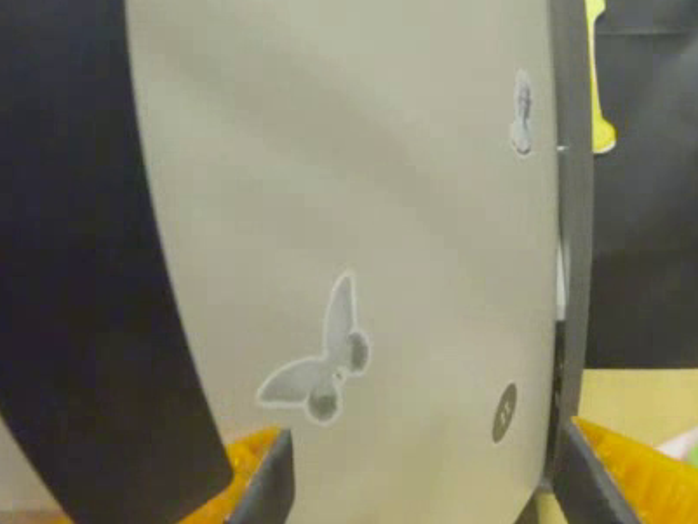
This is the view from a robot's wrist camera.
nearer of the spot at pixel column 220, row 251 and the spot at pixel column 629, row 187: The spot at pixel column 220, row 251.
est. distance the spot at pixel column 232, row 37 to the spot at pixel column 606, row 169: 79 centimeters.
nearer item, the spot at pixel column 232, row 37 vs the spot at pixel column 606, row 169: The spot at pixel column 232, row 37.
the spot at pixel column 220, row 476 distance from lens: 13 centimeters.
